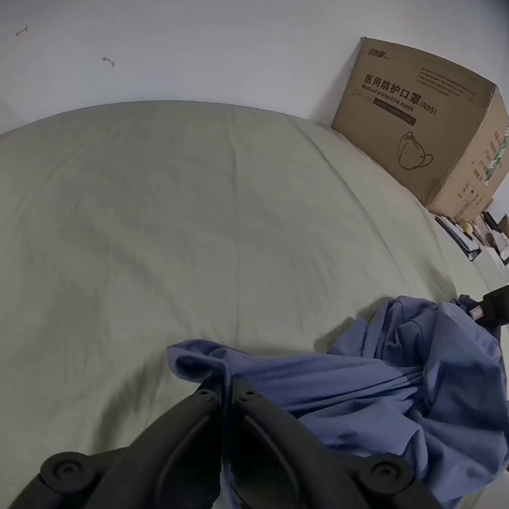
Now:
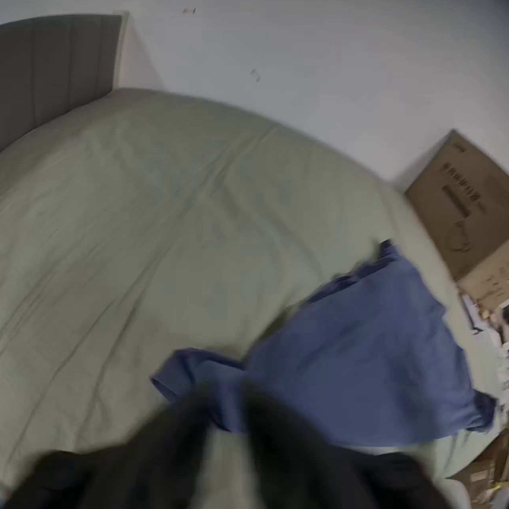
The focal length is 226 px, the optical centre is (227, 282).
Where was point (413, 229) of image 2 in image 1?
[354, 158]
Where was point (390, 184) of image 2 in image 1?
[311, 121]
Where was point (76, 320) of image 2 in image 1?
out of view
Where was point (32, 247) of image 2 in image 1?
out of view
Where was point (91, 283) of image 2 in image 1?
out of view
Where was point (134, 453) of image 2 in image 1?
on the gripper
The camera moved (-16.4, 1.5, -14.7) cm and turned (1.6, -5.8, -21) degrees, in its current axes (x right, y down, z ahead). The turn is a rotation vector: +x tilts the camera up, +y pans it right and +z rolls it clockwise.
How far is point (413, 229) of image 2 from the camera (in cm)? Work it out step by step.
Same point in image 1: (354, 158)
Lens distortion: too large to triangulate
Estimated depth: about 62.1 cm
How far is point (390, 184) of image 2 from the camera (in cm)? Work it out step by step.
Same point in image 1: (311, 121)
Lens distortion: too large to triangulate
Estimated depth: about 83.7 cm
